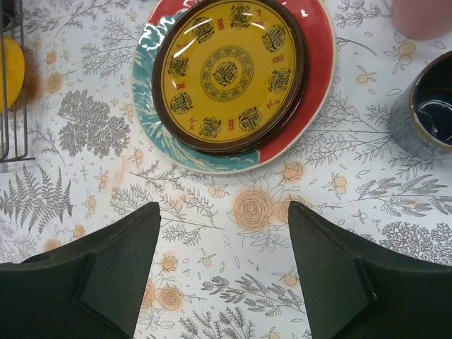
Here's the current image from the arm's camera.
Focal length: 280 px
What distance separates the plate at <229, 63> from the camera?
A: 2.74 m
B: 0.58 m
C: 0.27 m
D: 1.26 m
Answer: C
